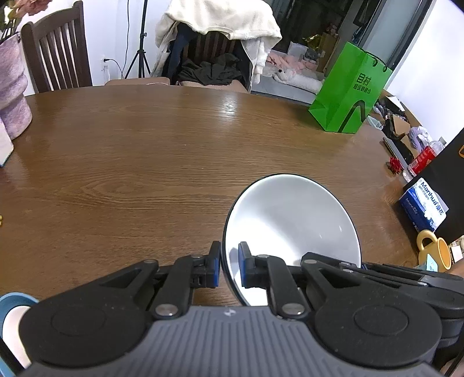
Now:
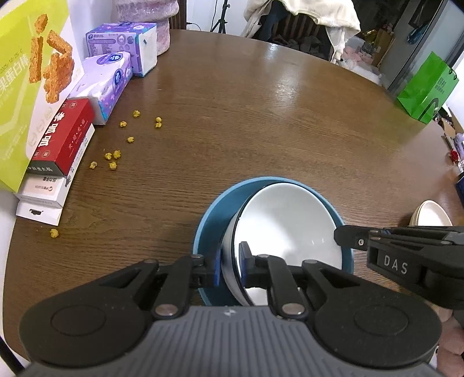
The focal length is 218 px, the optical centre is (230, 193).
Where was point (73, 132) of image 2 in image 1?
out of view
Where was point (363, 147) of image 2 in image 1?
[201, 208]
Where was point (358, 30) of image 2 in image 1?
[279, 37]
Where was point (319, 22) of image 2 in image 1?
[232, 37]
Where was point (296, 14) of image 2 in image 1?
[205, 32]
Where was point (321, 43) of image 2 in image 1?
[238, 60]
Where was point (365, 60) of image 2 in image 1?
[309, 67]
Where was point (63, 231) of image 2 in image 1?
out of view
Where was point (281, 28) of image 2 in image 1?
[192, 51]
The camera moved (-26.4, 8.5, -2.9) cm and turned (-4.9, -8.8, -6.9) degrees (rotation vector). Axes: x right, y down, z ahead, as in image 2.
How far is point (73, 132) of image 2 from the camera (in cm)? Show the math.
In image 1: out of view, so can't triangulate
Depth: about 21.1 cm
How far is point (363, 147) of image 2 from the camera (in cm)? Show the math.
In image 1: (201, 208)
Lens distortion: too large to triangulate
Depth: about 37.3 cm
